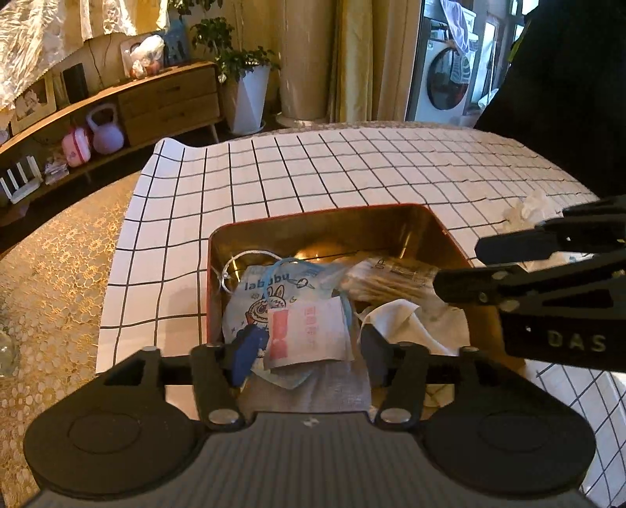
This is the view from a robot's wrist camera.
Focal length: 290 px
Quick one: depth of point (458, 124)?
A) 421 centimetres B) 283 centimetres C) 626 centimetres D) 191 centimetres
D) 191 centimetres
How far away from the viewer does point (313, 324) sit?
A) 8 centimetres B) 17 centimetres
B) 17 centimetres
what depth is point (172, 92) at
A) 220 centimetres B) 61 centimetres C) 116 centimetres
C) 116 centimetres
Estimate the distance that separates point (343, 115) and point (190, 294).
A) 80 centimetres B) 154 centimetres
B) 154 centimetres
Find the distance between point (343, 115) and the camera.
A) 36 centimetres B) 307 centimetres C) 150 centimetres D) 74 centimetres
C) 150 centimetres
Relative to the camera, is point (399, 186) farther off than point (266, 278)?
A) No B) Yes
B) Yes
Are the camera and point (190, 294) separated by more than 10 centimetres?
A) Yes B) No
A) Yes
